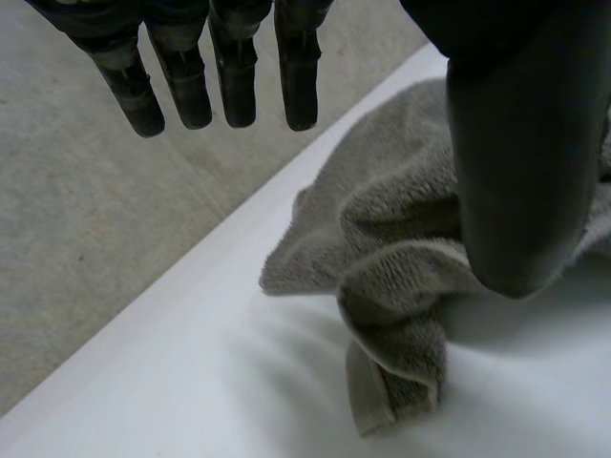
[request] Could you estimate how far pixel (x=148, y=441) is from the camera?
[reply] 278 mm
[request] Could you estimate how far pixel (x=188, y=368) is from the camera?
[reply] 325 mm
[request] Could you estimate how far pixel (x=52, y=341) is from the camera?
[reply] 536 mm
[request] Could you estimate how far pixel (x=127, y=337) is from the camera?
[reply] 470 mm
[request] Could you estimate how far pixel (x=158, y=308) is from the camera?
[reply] 491 mm
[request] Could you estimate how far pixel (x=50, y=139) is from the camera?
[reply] 521 mm
